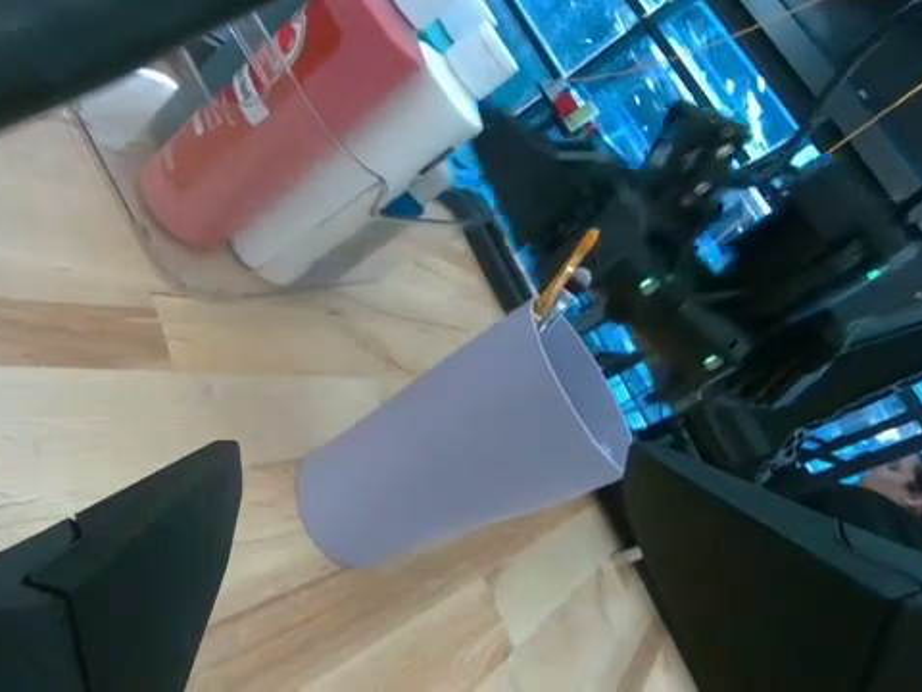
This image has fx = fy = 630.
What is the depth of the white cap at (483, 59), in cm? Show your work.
Real size ≈ 2.3 cm
Endpoints: (460, 76), (504, 45)
Size in pixels = √((504 − 460)² + (76 − 45)²) = 54 px
Distance = focal length × real size ÷ size in pixels = 630 × 2.3 ÷ 54 = 26.8 cm
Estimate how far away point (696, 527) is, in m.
0.087
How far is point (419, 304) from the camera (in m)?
0.505
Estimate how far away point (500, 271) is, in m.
0.700
